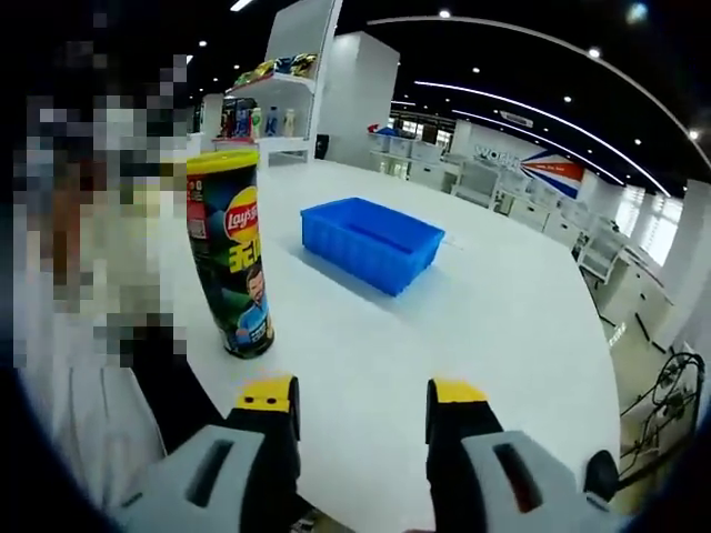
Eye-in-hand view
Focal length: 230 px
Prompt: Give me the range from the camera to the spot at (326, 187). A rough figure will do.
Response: 33 inches

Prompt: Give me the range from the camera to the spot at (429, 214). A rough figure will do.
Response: 29 inches

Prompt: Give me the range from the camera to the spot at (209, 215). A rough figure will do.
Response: 5 inches

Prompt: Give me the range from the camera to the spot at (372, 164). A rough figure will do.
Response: 114 inches

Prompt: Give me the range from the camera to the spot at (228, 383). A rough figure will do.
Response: 8 inches

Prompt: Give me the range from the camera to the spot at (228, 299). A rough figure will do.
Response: 7 inches

